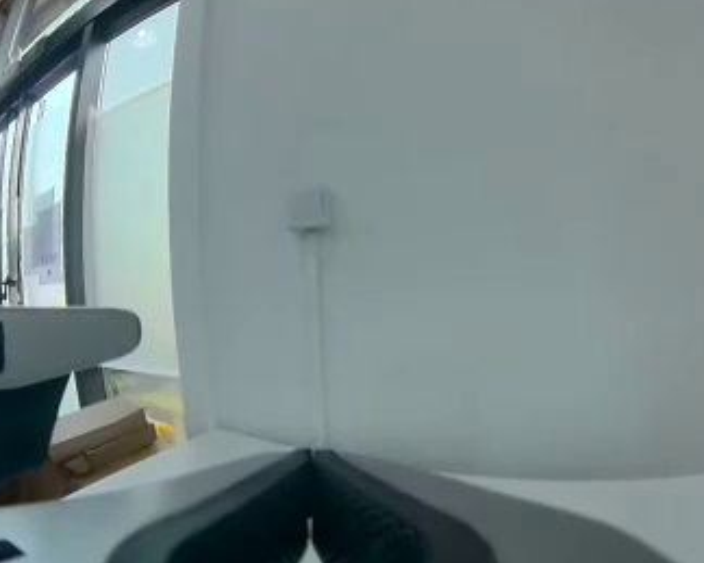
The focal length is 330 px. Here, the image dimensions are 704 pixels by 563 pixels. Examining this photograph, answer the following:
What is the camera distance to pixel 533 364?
55.6 cm

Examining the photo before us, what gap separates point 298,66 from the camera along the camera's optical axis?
0.66 metres

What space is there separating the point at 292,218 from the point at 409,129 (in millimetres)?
292

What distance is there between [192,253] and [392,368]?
517 mm

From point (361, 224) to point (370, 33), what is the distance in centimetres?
42.9

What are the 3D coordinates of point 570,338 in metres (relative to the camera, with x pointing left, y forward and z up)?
(-0.397, 0.539, -0.100)

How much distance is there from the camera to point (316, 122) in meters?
0.65

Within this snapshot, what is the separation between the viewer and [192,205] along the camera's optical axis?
0.71m

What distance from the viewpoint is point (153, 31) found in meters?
1.20

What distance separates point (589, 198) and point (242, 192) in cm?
70.4

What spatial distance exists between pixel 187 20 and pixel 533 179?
38.26 inches

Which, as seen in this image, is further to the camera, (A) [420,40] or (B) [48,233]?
(B) [48,233]

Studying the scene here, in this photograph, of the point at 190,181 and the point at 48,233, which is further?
the point at 48,233

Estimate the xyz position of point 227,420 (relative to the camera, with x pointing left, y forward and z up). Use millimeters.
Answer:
(298, 720, -339)

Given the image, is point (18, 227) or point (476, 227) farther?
point (18, 227)

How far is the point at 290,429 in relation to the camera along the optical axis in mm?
680

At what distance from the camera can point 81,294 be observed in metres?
1.24

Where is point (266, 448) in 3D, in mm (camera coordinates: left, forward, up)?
(177, 633, -357)

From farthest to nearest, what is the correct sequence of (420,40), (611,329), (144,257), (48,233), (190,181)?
1. (48,233)
2. (144,257)
3. (190,181)
4. (420,40)
5. (611,329)

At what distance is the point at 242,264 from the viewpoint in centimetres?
70.0

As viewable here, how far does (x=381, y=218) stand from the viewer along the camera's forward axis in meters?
0.62

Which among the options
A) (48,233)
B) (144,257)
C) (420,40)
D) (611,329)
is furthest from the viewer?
(48,233)

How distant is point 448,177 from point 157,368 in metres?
1.26
